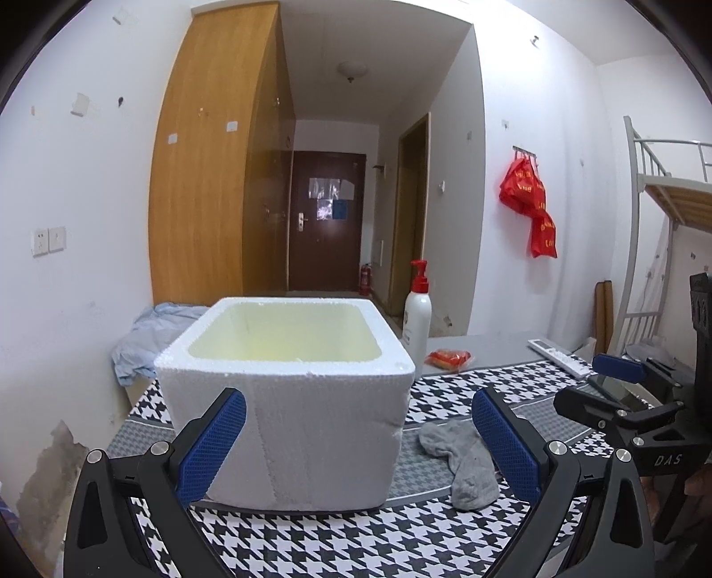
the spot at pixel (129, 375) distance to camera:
83.0 cm
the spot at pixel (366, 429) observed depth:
17.8 cm
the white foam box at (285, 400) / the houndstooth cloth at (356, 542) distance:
15.5 cm
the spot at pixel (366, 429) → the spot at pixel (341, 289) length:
389.1 cm
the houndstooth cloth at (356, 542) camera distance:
17.5 cm
